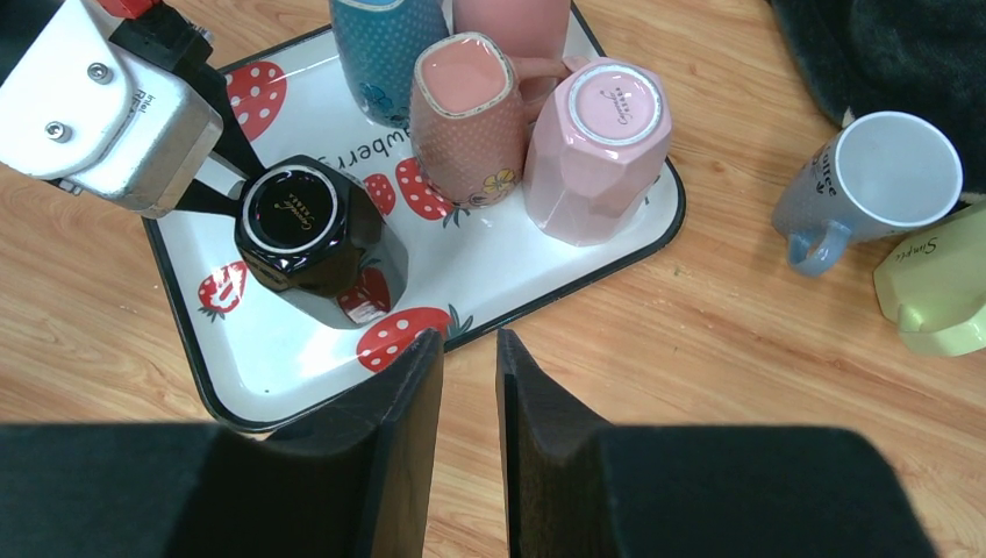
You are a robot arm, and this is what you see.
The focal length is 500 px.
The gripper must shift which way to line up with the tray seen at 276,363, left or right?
left

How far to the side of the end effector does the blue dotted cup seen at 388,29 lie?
2.1 inches to the left

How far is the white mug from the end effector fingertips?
approx. 12.4 inches

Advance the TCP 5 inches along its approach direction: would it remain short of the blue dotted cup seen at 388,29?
yes

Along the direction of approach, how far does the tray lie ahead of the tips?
approx. 3.6 inches

